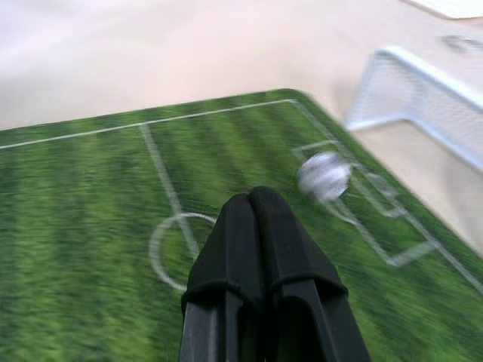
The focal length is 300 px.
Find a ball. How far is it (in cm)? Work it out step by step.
Pixel: (324, 175)
Edges: (308, 159), (343, 194)
Size in pixels = sqrt((343 - 308)^2 + (194 - 159)^2) = 49 px
True size: about 2.5 cm
Distance from the camera = focal length * true size / size in pixels = 300 * 2.5 / 49 = 15.3 cm
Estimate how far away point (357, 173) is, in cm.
17.1
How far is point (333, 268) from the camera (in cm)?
6.6
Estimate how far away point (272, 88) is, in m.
0.228
